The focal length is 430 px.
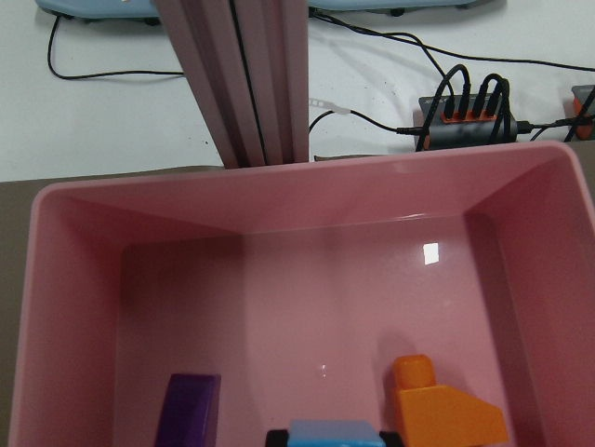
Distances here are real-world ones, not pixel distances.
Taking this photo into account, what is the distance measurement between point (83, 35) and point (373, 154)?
16.08 inches

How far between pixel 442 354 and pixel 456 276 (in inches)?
2.37

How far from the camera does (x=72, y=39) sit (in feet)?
1.833

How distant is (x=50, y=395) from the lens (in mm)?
242

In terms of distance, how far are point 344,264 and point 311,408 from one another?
107mm

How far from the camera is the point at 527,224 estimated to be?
302mm

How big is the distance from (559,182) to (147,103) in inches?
17.59

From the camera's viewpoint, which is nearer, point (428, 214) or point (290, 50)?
point (290, 50)

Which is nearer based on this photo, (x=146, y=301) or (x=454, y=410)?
(x=454, y=410)

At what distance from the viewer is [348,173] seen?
265 mm

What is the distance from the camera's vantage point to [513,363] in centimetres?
31.0

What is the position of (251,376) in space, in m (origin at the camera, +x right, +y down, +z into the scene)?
(-0.034, 0.112, 0.312)

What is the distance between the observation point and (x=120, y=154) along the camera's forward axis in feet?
1.638

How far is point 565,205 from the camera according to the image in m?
0.260

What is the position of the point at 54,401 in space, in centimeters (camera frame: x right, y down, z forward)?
(-13.9, 10.2, 24.4)

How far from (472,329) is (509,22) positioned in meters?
0.420

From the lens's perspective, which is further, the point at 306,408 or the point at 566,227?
the point at 306,408

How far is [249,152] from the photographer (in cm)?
28.8

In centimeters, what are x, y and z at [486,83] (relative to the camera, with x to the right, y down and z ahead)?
(18.7, -13.8, 42.7)

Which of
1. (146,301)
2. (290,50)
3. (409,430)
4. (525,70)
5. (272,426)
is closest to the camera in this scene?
(290,50)

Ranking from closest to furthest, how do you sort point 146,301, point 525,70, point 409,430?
point 409,430, point 146,301, point 525,70

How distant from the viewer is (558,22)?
0.538 meters

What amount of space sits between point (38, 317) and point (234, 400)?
0.141 m
